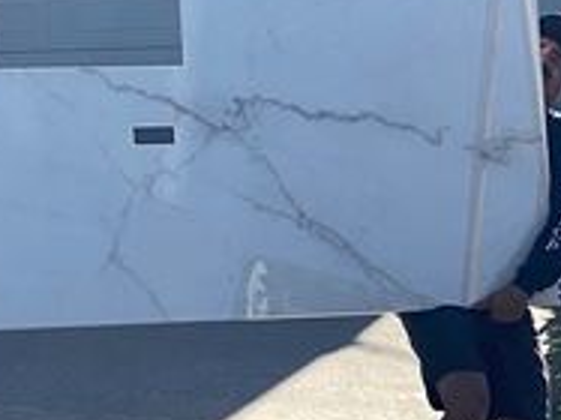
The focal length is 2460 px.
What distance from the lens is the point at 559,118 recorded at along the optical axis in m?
6.28

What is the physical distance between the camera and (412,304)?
6197 millimetres

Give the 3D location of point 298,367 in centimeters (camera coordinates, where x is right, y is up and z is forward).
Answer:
(6, -56, 874)

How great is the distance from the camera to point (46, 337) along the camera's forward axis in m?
9.08

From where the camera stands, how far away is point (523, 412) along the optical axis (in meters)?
6.27

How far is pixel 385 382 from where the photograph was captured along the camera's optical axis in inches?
339

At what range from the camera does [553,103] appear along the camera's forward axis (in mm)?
6334

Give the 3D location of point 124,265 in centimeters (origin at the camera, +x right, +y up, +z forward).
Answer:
(-39, -14, 612)

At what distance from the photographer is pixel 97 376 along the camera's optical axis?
8.56 meters

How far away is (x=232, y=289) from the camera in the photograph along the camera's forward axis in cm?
617

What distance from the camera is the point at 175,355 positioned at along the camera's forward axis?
350 inches
